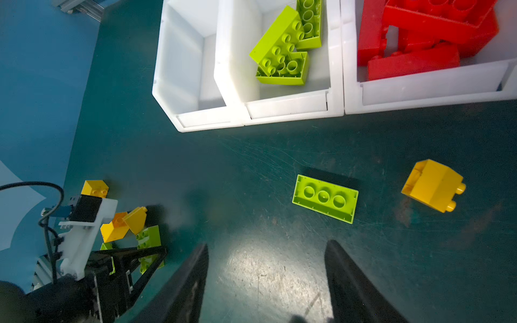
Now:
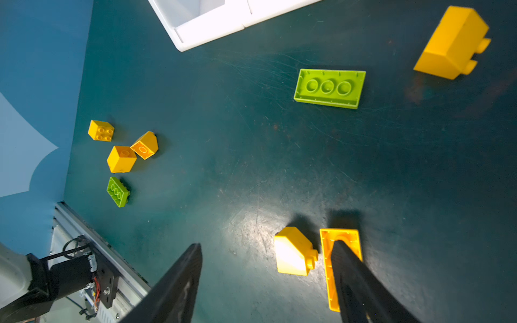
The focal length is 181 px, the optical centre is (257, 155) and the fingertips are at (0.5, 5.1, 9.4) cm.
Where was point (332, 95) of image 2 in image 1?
[328, 206]
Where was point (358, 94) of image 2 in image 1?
[352, 211]
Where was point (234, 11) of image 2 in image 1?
[234, 113]
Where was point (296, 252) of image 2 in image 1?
out of view
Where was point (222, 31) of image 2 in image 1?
[222, 125]
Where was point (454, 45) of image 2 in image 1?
[436, 195]
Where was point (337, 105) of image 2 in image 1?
[333, 217]
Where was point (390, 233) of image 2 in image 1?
out of view
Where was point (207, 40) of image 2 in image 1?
[207, 128]
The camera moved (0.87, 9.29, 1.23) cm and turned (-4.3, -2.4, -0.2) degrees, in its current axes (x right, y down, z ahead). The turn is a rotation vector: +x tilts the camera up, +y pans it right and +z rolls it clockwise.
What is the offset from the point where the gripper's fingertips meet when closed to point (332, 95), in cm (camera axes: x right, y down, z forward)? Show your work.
Same point in image 1: (328, 206)
Lens distortion: small, but non-square pixels can throw off triangulation
Depth by eye ≈ 18.5 cm
Right of the camera ≈ 7.7 cm
Down from the camera ≈ -5.7 cm
Offset = (right, down, depth) − fingertips = (7.7, -5.7, 18.5) − (0.5, 5.1, 9.4) = (7.2, -10.8, 9.1) cm
Is that point where the fingertips would close? no
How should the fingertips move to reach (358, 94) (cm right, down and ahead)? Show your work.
Same point in image 1: (352, 211)
Lens distortion: small, but non-square pixels can throw off triangulation
Depth by eye ≈ 17.3 cm
Right of the camera ≈ 9.6 cm
Down from the camera ≈ -5.4 cm
Offset = (right, down, depth) − fingertips = (9.6, -5.4, 17.3) − (0.5, 5.1, 9.4) = (9.1, -10.5, 7.9) cm
Is that point where the fingertips would close? no
